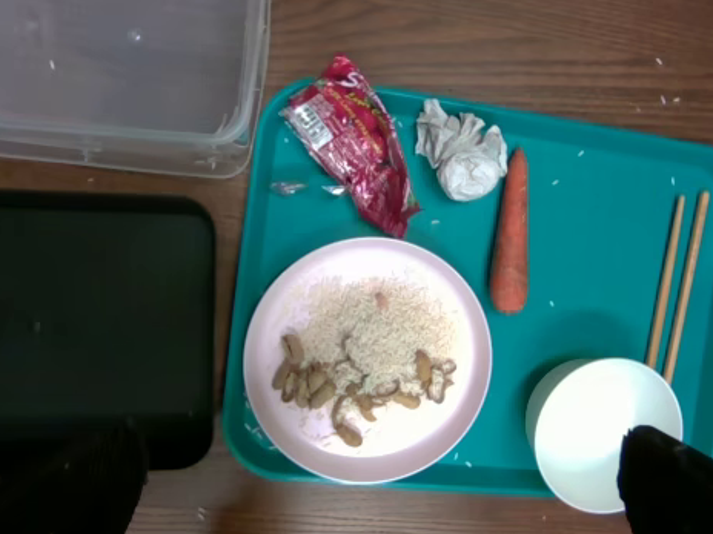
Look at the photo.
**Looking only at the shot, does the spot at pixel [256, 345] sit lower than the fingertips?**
no

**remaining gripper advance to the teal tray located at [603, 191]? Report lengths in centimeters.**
33 cm

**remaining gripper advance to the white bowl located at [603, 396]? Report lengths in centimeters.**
24 cm

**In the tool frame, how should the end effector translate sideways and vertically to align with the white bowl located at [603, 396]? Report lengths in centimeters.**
right: 18 cm / down: 19 cm

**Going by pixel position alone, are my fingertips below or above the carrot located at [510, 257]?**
below

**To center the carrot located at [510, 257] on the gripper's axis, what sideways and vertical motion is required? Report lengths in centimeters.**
right: 10 cm / down: 9 cm

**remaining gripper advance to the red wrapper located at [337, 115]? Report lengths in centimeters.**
31 cm

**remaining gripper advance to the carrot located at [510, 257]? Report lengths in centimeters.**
28 cm

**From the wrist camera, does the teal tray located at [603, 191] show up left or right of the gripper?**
right

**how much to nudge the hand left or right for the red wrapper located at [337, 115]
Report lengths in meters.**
left: 0.03 m

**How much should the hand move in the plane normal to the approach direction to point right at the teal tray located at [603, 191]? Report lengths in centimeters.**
right: 18 cm / down: 5 cm

